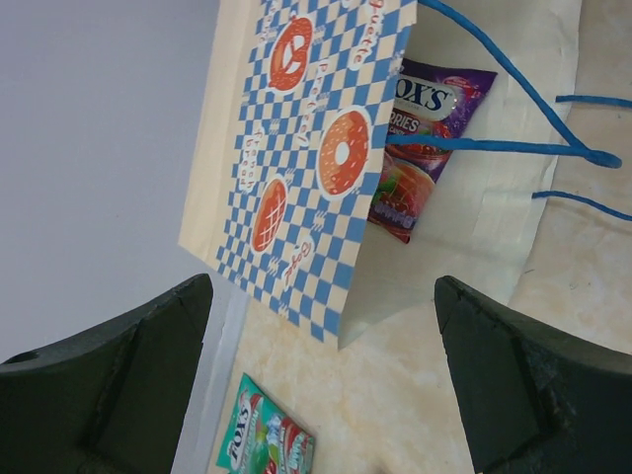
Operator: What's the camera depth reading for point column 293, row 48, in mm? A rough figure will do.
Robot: 263
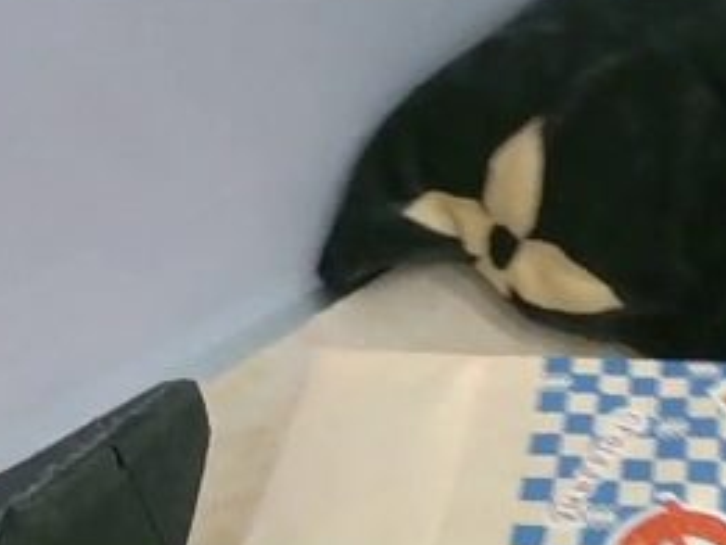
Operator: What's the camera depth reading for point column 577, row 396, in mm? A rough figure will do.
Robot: 418
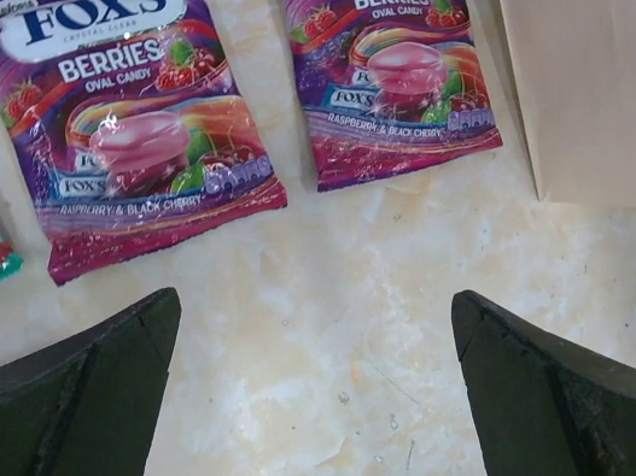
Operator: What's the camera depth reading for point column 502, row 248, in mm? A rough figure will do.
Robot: 330
